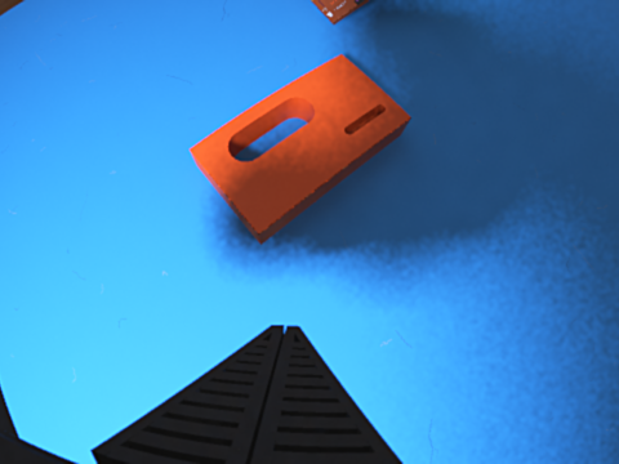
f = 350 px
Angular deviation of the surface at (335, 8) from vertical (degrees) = 59
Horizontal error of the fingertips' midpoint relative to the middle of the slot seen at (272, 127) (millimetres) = 111
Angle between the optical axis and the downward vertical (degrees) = 16
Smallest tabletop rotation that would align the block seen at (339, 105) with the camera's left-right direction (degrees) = 41
